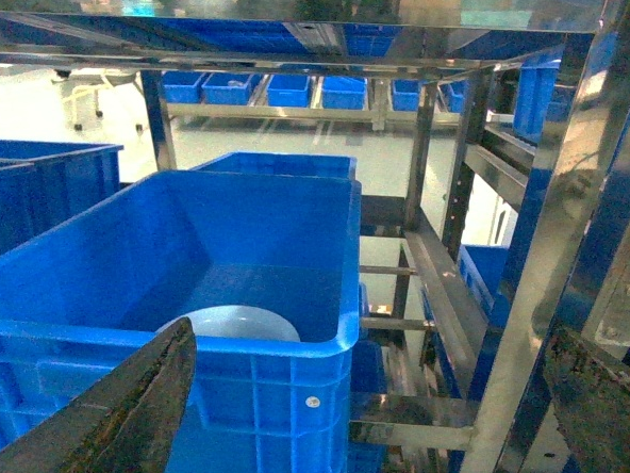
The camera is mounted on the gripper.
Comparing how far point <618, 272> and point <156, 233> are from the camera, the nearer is point <618, 272>.
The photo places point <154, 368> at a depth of 0.08 m.
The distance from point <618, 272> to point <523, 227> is 0.08 m.
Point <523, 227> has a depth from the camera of 0.35 m.
